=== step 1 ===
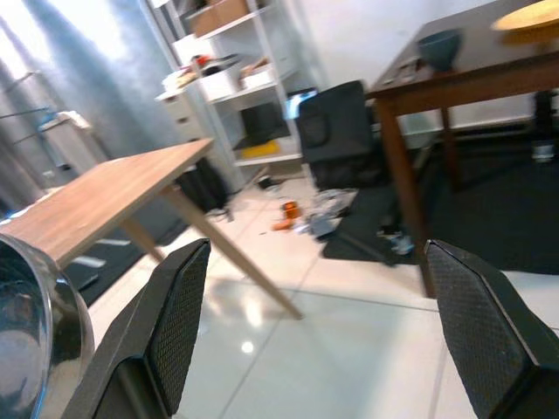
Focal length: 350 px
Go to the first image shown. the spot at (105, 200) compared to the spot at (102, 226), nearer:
The spot at (102, 226)
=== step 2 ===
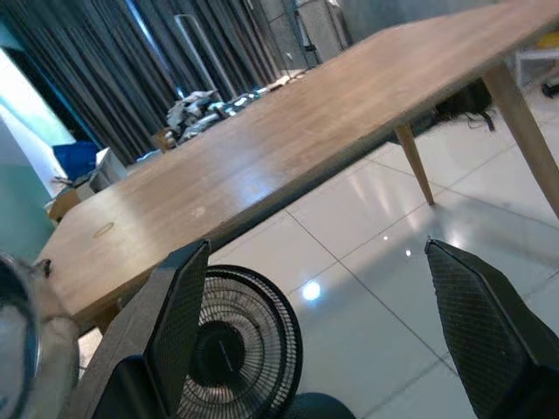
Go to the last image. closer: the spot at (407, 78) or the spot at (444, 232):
The spot at (407, 78)
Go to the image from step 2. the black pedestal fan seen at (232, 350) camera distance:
582 millimeters
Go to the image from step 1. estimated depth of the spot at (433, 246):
108 millimeters
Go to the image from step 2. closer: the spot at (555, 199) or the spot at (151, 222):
The spot at (151, 222)
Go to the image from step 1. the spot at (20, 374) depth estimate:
190 millimeters
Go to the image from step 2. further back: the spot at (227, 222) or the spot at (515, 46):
The spot at (515, 46)
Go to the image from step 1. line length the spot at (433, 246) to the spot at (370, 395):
862 millimeters
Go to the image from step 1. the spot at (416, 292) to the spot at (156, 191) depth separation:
231 millimeters
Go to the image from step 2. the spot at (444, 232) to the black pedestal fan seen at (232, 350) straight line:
892 millimeters
